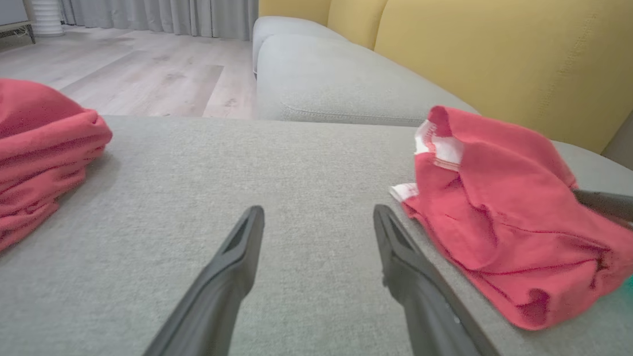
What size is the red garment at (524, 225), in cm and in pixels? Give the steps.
Physical size ~ 16.4 cm
Endpoints: (424, 125), (596, 298)
Size in the image = sqrt((596 - 424)**2 + (298 - 125)**2) = 244 px
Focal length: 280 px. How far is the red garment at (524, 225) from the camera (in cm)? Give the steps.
Depth = focal length * physical size / size in the image = 280 * 16.4 / 244 = 18.8 cm
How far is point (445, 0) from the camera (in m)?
0.97
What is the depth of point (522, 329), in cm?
16.8
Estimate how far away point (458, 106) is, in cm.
72.4
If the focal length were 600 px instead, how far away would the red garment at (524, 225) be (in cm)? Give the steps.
Depth = focal length * physical size / size in the image = 600 * 16.4 / 244 = 40.3 cm
